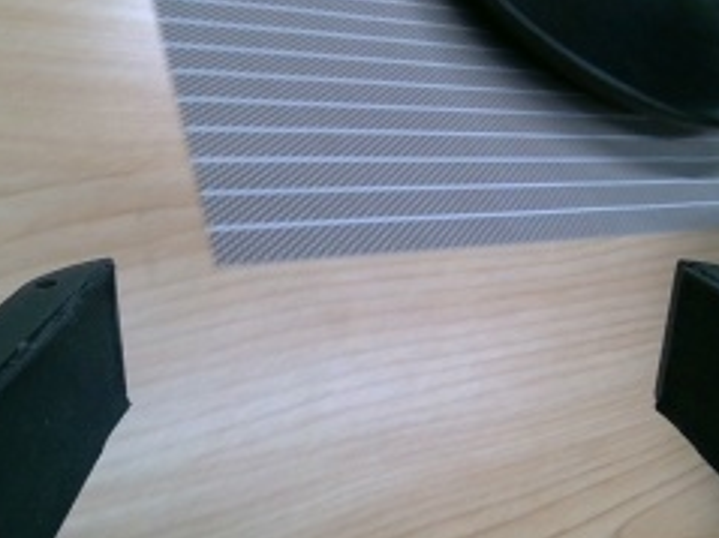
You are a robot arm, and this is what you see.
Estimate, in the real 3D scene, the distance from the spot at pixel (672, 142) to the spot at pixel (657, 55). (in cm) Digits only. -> 6.0
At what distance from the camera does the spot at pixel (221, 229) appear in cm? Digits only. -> 19.0
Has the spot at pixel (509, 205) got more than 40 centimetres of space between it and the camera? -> No
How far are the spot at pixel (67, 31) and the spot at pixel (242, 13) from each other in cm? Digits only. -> 6.6
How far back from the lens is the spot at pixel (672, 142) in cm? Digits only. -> 31.5
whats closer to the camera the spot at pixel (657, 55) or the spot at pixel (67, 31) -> spot at pixel (67, 31)
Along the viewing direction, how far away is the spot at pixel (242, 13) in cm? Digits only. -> 24.2
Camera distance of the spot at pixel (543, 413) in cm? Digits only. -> 20.1
